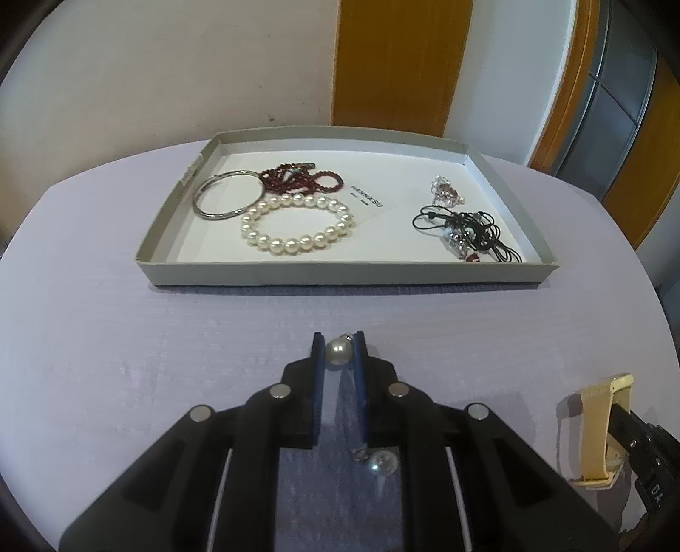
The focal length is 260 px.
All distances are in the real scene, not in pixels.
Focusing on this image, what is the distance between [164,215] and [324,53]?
0.274 meters

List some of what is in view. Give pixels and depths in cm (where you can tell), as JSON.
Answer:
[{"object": "pearl earring", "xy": [338, 350], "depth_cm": 12.5}, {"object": "grey tray", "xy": [340, 274], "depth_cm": 14.5}, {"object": "pearl bracelet", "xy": [297, 229]}, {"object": "silver bangle", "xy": [227, 200]}, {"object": "black cord necklace", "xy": [467, 232]}]

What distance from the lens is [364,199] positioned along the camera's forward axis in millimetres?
214

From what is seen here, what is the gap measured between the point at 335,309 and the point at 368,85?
0.292 m

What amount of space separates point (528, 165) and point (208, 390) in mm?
554

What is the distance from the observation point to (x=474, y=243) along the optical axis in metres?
0.180

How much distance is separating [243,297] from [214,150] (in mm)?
188

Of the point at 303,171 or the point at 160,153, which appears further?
the point at 160,153

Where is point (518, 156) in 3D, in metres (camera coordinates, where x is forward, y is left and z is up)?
(0.353, -0.325, 0.221)

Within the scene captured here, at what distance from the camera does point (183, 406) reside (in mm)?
107

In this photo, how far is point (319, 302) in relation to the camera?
152 millimetres

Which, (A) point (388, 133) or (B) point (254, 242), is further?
(A) point (388, 133)

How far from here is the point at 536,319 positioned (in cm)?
15.3

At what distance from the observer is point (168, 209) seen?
16.5cm

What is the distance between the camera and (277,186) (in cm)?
21.2

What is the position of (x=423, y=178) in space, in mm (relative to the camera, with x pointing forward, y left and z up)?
(246, -87, 102)

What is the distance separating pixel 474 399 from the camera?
0.120m

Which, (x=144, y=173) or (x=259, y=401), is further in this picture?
(x=144, y=173)
